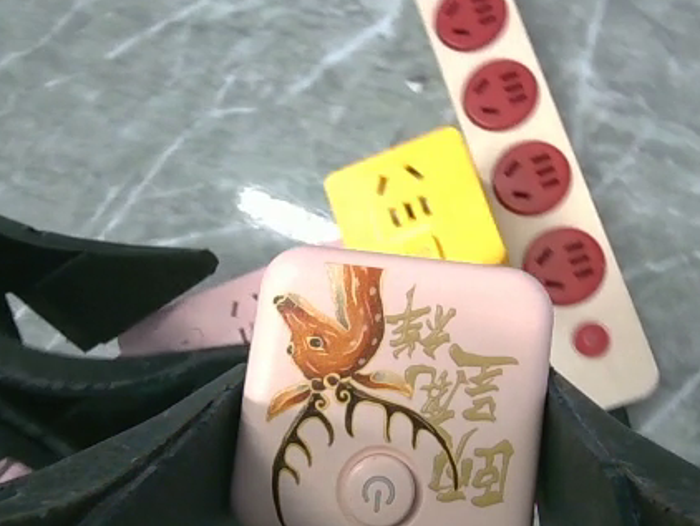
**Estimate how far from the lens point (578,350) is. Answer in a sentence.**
Relative to the camera, point (578,350) sits at a depth of 11.1 inches.

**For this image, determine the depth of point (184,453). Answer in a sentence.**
The distance from the camera to point (184,453) is 4.1 inches.

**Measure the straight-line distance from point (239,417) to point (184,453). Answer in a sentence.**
The real-world distance between point (239,417) and point (184,453) is approximately 1.0 inches.

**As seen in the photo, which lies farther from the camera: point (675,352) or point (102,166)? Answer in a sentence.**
Depth comparison of point (675,352) and point (102,166): the farther is point (102,166).

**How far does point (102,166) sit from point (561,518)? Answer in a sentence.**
Going straight from point (561,518) to point (102,166) covers 14.5 inches.

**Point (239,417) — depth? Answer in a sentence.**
The distance from the camera to point (239,417) comes out to 5.0 inches.

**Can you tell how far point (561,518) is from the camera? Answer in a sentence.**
Point (561,518) sits 4.3 inches from the camera.

